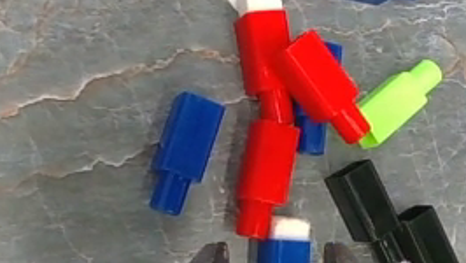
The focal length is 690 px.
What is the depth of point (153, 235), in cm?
19.2
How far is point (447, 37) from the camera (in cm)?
23.7
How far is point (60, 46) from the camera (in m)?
0.19
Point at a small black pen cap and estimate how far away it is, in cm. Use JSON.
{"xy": [358, 193], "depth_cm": 20.6}
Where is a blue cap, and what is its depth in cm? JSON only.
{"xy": [195, 118], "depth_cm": 18.8}
